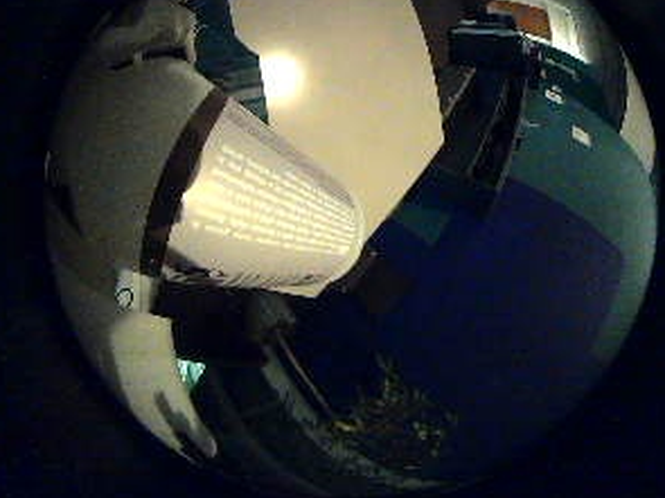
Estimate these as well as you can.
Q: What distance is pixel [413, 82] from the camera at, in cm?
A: 28.9
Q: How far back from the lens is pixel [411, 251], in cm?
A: 151.2
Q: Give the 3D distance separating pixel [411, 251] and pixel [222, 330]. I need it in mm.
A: 2128
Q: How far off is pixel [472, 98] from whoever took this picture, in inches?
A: 37.8
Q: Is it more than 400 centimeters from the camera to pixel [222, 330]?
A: no
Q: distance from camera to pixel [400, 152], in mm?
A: 436
